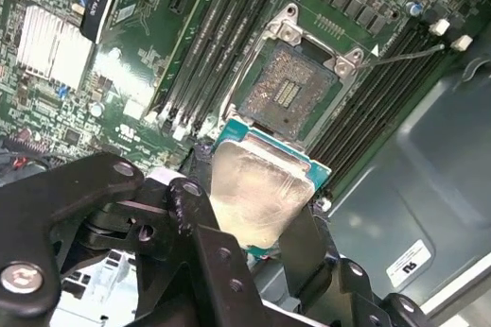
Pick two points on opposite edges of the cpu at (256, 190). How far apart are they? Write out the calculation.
Actual size: about 4.1 cm
Edge pixels: (211, 164), (297, 214)
Size in the image = sqrt((297 - 211)^2 + (214 - 164)^2) = 99 px
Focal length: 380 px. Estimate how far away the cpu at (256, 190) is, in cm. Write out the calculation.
Depth = focal length * actual size / size in the image = 380 * 4.1 / 99 = 15.7 cm
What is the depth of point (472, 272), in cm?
17.9
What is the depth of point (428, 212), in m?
0.23
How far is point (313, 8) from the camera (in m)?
0.25
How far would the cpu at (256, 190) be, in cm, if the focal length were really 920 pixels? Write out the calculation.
Depth = focal length * actual size / size in the image = 920 * 4.1 / 99 = 38.1 cm
